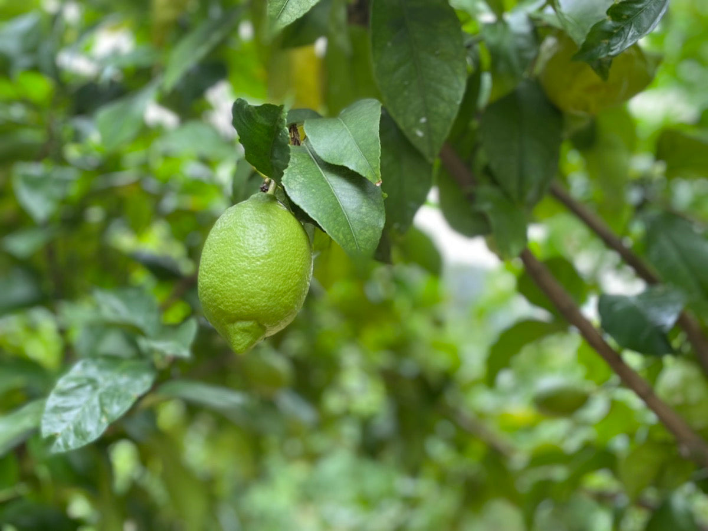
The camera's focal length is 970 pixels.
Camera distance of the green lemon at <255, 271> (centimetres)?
49.9 centimetres.
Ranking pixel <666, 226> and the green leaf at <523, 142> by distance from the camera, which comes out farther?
Pixel <666, 226>.
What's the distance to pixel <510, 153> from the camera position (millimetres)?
658 millimetres.
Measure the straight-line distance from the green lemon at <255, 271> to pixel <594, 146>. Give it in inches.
16.4 inches.
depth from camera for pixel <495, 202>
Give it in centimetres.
65.4 centimetres.
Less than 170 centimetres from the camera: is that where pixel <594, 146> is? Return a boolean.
True
